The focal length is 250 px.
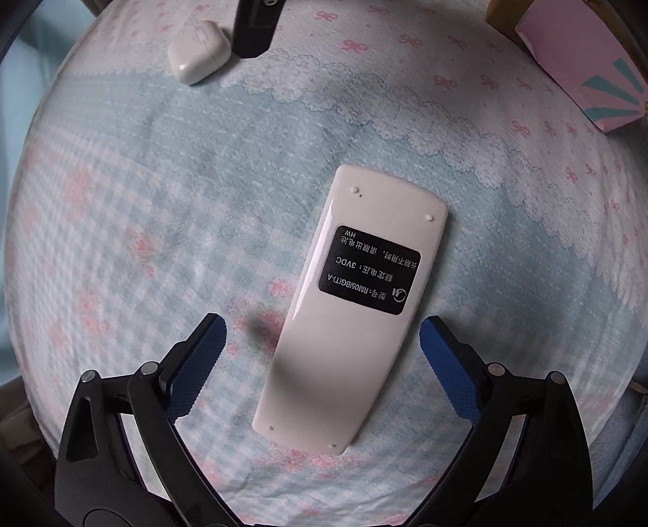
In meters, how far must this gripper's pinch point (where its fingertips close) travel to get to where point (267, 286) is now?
0.033

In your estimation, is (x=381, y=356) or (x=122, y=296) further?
(x=122, y=296)

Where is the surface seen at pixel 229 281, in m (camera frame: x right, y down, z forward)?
(-0.049, 0.017, 0.122)

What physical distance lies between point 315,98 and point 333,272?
0.302 ft

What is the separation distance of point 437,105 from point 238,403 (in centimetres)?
21.0

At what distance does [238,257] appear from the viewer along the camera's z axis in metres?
0.122

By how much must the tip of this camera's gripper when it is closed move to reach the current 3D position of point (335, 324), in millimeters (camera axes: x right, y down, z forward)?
(5, -3, -28)

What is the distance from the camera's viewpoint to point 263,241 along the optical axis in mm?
121

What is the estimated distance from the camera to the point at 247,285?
12.2cm

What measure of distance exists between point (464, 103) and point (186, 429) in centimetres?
28.4

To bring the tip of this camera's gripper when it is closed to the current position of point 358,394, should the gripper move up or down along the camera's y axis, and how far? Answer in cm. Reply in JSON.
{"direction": "down", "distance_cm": 3.5}

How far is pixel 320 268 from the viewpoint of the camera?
0.338ft

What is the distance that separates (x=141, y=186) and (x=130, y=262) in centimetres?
4.9

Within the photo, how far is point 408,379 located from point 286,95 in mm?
169

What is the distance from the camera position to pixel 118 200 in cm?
12.3

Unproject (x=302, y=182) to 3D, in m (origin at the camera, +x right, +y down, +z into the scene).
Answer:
(-0.011, -0.032, 0.119)

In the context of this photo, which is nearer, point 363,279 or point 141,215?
point 363,279

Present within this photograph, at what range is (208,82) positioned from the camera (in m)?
0.120

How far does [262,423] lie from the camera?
0.107 m

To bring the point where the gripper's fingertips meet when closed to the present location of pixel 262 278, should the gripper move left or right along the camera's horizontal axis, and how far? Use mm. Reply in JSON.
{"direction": "left", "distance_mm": 31}

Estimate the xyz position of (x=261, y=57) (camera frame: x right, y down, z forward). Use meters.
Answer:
(-0.038, -0.118, 0.117)

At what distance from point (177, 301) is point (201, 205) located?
0.185ft

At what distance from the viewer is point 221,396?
123 millimetres

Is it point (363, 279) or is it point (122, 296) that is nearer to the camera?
point (363, 279)

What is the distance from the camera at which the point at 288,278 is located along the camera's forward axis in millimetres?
121
